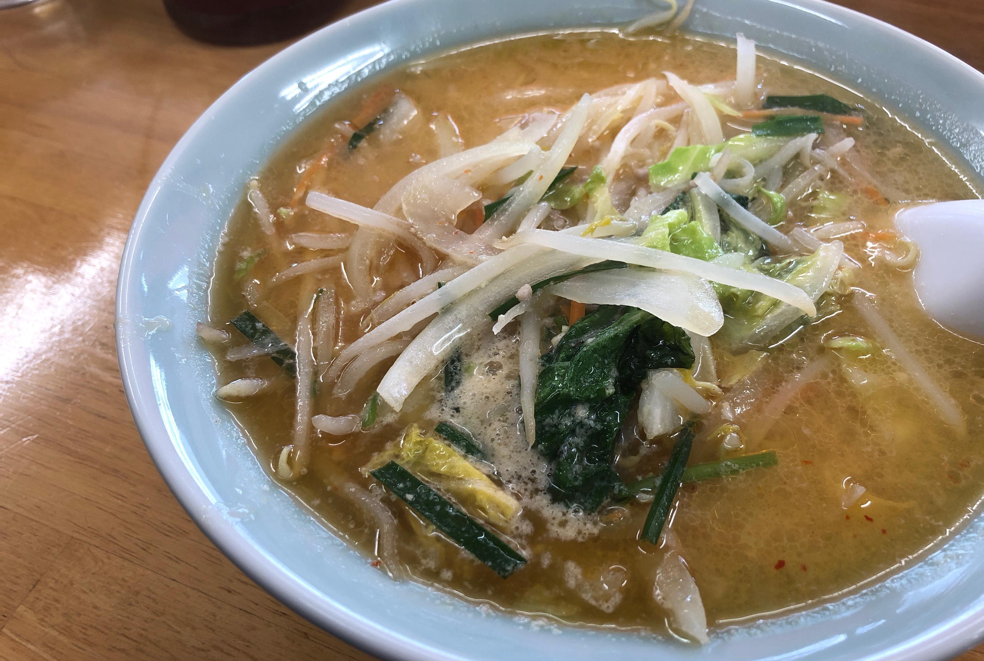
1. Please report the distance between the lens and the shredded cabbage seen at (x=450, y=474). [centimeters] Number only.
15.6
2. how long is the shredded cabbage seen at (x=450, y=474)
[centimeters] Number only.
3.2
